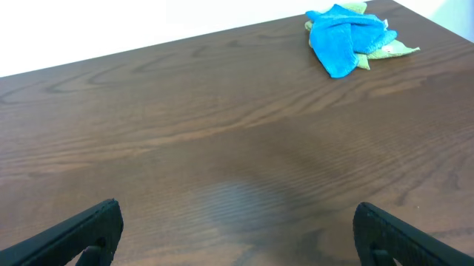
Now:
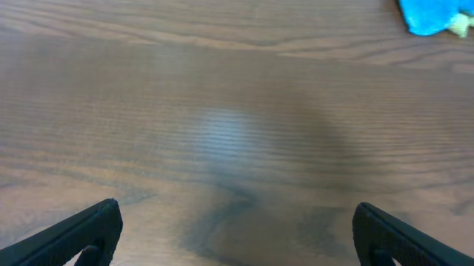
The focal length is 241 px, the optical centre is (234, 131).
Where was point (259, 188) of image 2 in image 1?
[260, 234]
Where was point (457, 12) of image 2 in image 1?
[356, 54]
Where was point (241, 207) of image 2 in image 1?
[252, 253]
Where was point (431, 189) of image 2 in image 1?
[378, 193]
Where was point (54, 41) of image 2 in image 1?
[79, 172]
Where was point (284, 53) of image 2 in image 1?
[248, 125]
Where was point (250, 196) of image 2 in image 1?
[256, 242]
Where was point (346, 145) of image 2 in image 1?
[312, 181]
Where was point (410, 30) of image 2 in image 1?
[332, 76]
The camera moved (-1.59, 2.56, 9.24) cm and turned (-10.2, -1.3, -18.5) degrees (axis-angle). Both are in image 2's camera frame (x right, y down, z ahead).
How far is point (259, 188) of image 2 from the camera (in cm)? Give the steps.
Match in image 1: (260, 234)
Lens distortion: small
Corrected for the turn = (260, 234) rotated by (10.2, 1.3, 18.5) degrees = (238, 191)
Shift in x = 238 - 259 = -21 px
Pixels from centre = 238 - 234 = 4 px
Depth = (focal length × move right - pixels from centre × move ahead) / shift = (241 × (-1.59) - 4 × 9.24) / (-21) = (-383.19 - 36.96) / (-21) = -420.15 / (-21) = 20.0 cm
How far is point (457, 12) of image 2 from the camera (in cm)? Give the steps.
Match in image 1: (356, 54)
Lens distortion: small
Corrected for the turn = (356, 54) rotated by (10.2, 1.3, 18.5) degrees = (397, 51)
Shift in x = 397 - 457 = -60 px
Pixels from centre = 397 - 234 = 163 px
Depth = (focal length × move right - pixels from centre × move ahead) / shift = (241 × (-1.59) - 163 × 9.24) / (-60) = (-383.19 - 1506.12) / (-60) = -1889.31 / (-60) = 31.5 cm
